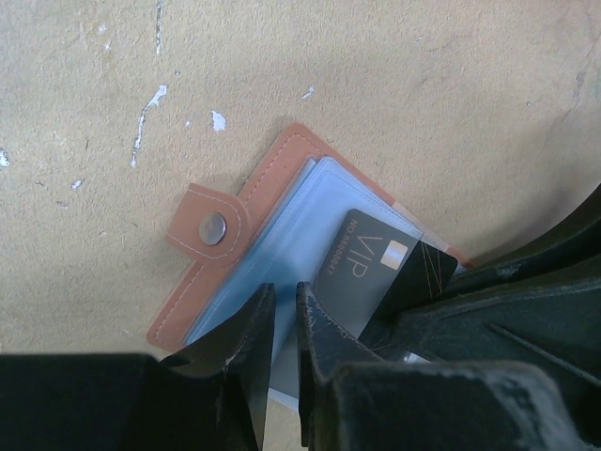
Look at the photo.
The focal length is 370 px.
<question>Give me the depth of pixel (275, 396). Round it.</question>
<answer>17cm</answer>
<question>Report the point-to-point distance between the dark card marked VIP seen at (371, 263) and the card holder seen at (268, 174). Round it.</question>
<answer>6cm</answer>
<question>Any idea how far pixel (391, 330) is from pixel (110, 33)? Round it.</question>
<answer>15cm</answer>
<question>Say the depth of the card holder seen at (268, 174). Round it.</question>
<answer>14cm</answer>
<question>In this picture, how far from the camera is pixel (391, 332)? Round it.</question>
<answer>16cm</answer>
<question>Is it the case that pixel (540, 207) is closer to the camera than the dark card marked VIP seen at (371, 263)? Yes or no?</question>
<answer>no</answer>
